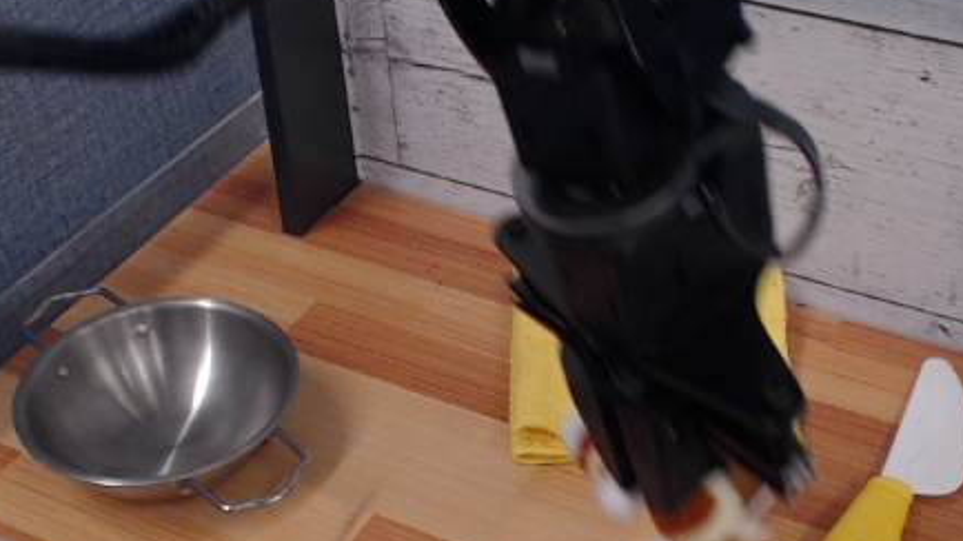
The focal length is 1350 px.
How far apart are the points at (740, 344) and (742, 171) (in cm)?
3.8
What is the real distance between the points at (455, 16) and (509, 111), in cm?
2.1
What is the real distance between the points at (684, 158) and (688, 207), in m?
0.014
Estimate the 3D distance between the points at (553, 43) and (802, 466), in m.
0.111
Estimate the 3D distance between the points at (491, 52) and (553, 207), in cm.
3.4
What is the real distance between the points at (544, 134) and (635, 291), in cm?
4.1
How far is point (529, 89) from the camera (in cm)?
26.2
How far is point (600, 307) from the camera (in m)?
0.306
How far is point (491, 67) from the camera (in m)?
0.263
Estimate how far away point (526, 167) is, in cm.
28.1
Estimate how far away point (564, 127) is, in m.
0.266
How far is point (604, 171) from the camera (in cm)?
27.0
